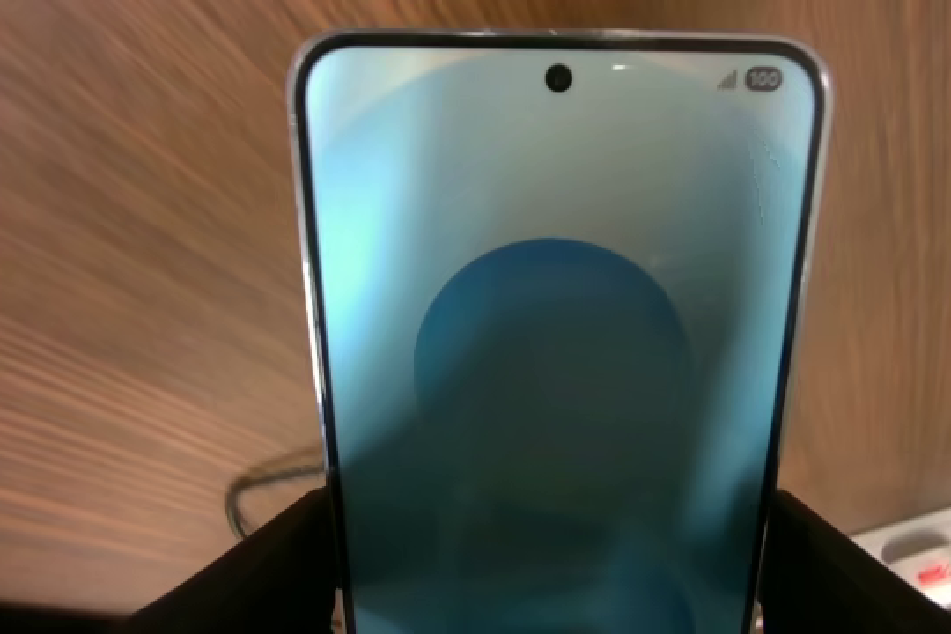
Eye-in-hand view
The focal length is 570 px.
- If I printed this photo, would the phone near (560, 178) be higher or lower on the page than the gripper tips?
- higher
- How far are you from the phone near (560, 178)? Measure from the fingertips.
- 57 mm
